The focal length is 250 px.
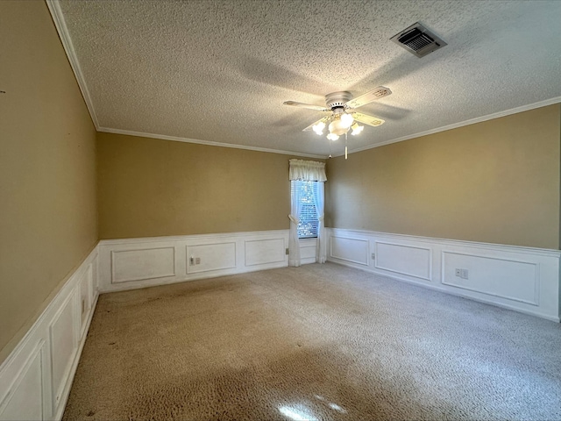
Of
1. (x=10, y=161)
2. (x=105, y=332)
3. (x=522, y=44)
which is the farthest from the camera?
(x=105, y=332)

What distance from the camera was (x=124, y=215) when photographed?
12.5 ft

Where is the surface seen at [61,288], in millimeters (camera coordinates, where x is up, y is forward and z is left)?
(-492, 1571, 1386)

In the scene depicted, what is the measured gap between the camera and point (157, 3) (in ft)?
4.68

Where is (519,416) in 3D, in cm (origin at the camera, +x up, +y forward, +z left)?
(-125, 151, -145)

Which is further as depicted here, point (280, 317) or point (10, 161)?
point (280, 317)

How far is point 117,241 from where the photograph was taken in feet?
12.3

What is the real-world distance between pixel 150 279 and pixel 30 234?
3.17m

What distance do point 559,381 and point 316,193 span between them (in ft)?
14.3

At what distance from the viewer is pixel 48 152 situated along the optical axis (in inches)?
55.2

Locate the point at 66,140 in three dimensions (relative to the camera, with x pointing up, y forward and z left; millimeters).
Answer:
(505, 1798, 1554)

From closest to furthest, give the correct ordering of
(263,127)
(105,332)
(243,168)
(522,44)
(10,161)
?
(10,161) < (522,44) < (105,332) < (263,127) < (243,168)

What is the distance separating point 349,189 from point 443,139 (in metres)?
1.96

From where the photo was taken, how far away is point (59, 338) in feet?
5.00

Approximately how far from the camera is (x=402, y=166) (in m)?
4.25

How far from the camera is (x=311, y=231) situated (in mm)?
5664

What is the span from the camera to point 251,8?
1458 millimetres

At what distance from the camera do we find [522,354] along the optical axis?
7.02 ft

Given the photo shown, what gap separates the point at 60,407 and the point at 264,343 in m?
1.43

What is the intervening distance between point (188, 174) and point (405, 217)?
380cm

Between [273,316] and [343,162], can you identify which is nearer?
[273,316]

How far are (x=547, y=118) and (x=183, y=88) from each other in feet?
13.0

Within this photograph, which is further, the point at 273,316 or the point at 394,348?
the point at 273,316
